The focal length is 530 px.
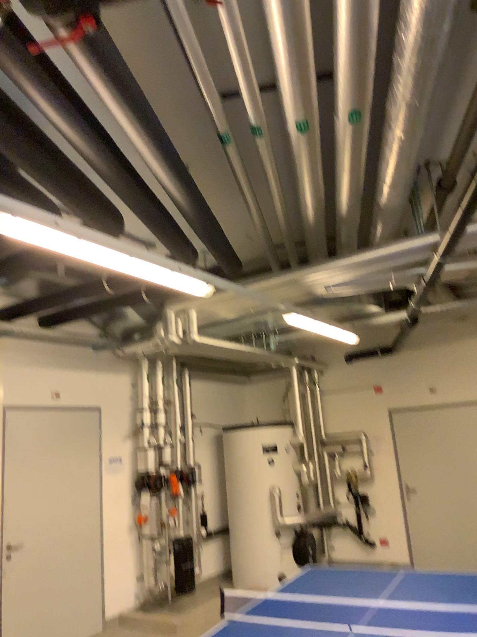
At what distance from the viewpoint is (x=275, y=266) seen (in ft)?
15.1

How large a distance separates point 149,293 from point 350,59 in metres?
2.74

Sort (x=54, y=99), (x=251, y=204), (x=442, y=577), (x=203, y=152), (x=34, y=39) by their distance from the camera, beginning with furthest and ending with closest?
1. (x=251, y=204)
2. (x=203, y=152)
3. (x=442, y=577)
4. (x=54, y=99)
5. (x=34, y=39)

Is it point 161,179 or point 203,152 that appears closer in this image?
point 161,179

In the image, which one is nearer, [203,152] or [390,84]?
[390,84]

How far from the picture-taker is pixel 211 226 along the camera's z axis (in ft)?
11.0

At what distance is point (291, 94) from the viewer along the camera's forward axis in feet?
8.23

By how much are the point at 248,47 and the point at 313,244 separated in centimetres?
215

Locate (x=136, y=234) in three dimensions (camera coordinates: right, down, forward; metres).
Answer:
(-0.58, -0.45, 3.05)

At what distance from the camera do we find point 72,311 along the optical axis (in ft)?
16.2

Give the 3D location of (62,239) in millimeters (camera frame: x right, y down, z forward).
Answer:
(-834, -346, 2518)

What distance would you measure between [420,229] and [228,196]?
1444mm

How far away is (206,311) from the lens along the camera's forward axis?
195 inches

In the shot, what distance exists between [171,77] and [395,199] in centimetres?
171

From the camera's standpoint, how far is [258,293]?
15.9 feet

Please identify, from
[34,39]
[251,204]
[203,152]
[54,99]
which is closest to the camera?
[34,39]

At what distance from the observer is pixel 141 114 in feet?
6.59

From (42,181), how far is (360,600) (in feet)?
9.48

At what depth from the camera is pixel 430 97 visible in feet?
10.1

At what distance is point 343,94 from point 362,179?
118cm

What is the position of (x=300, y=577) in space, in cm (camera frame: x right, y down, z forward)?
(45, 191, 380)

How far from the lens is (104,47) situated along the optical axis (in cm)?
198
